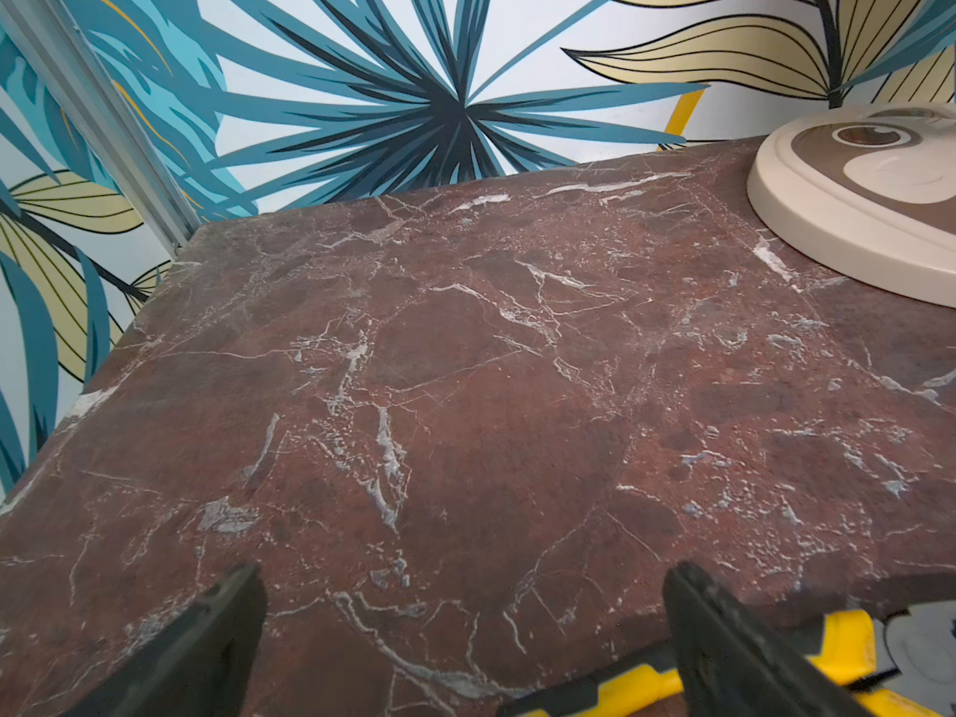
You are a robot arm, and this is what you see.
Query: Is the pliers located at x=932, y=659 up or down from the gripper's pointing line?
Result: down
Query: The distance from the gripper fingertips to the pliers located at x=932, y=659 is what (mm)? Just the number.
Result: 150
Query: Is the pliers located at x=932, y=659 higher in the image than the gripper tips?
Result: no
